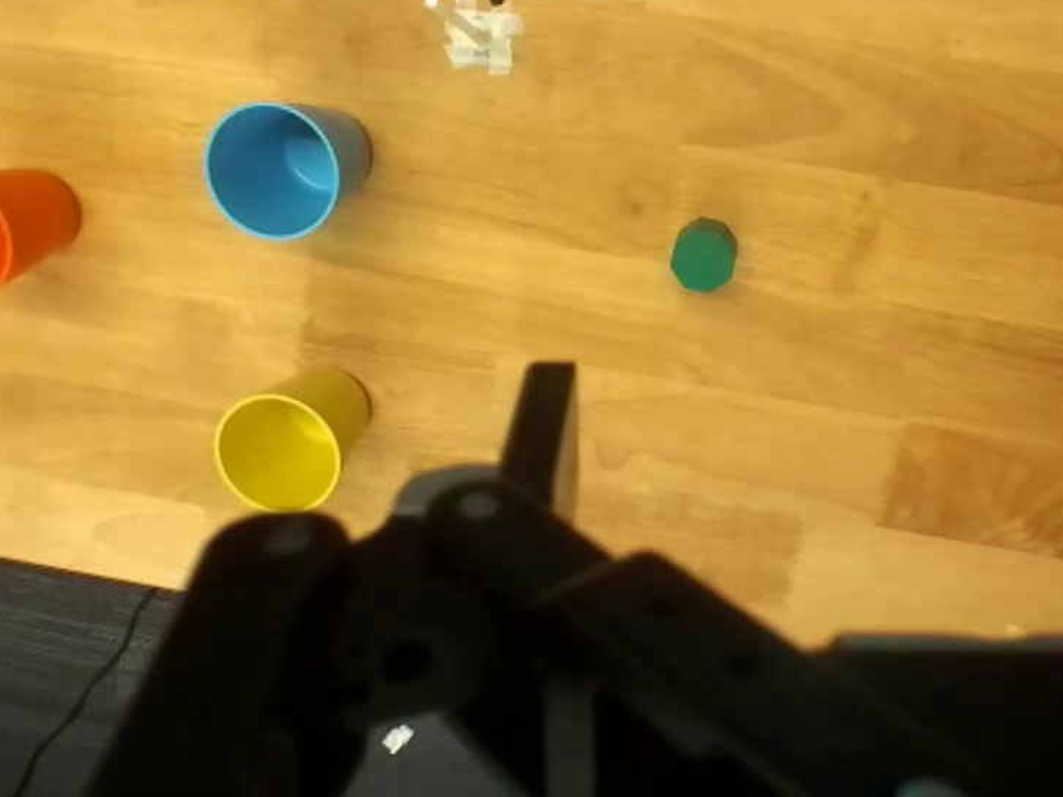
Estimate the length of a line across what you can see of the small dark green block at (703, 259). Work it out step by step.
Real span ≈ 4.5 cm
Endpoints: (697, 292), (711, 219)
Apparent span = √((711 - 697)² + (292 - 219)²) = 74 px
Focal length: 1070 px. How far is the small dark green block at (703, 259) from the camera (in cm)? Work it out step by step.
Depth = focal length × real span / apparent span = 1070 × 4.5 / 74 = 65.1 cm
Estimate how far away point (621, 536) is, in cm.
73.1
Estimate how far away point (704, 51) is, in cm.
64.3
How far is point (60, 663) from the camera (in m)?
1.658
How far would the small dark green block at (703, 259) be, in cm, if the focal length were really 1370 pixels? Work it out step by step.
Depth = focal length × real span / apparent span = 1370 × 4.5 / 74 = 83.3 cm
